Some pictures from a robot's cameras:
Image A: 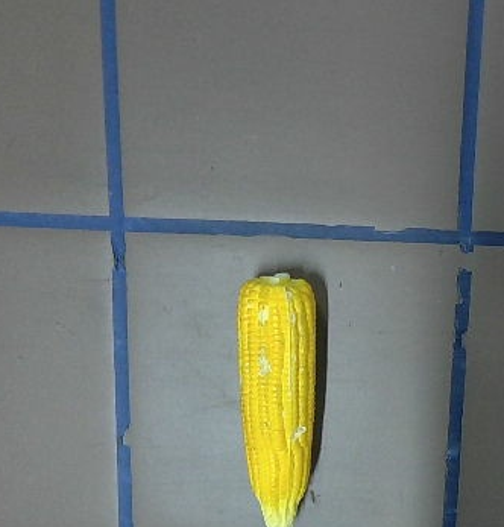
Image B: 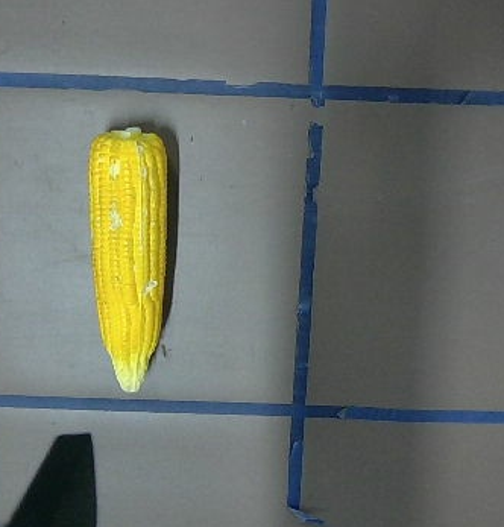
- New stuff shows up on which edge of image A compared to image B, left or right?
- left
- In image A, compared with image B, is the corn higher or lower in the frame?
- lower
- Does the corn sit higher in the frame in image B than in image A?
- yes
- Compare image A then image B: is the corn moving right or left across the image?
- left
